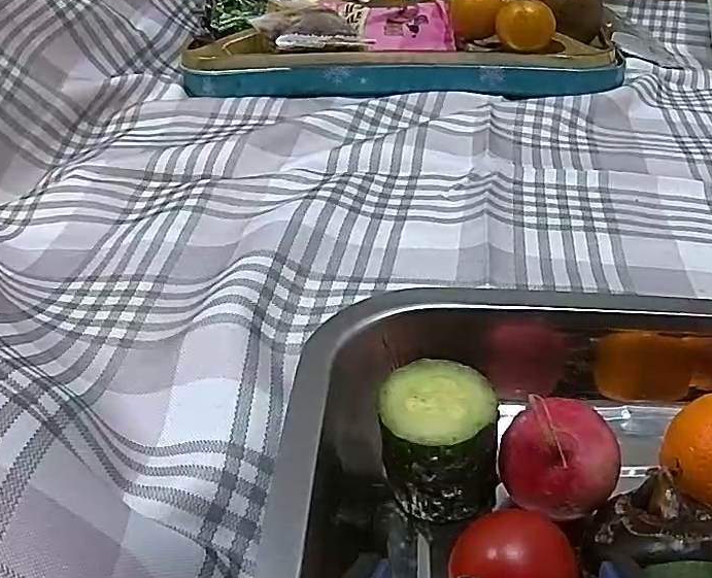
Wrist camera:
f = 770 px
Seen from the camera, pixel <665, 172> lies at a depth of 0.386 m.
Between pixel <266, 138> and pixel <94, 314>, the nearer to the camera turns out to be pixel <94, 314>.
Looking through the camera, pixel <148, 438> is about 0.234 m away.
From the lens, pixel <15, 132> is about 0.437 m away.
